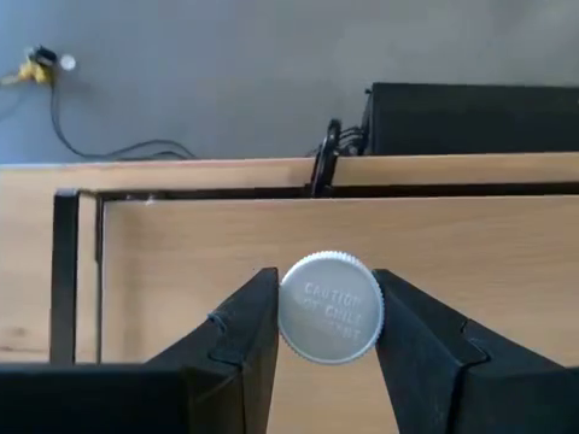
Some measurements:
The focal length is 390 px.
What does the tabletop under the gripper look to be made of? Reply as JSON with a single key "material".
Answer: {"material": "wood"}
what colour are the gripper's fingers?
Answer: The gripper's fingers are black.
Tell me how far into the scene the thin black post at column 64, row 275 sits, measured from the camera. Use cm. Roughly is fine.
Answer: The camera sees the thin black post at column 64, row 275 at a depth of 17cm.
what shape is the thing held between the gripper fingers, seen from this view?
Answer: It looks round, like a disc with a ridged edge.
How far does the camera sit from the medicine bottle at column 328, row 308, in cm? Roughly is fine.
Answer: In this image, the depth of the medicine bottle at column 328, row 308 is roughly 9cm.
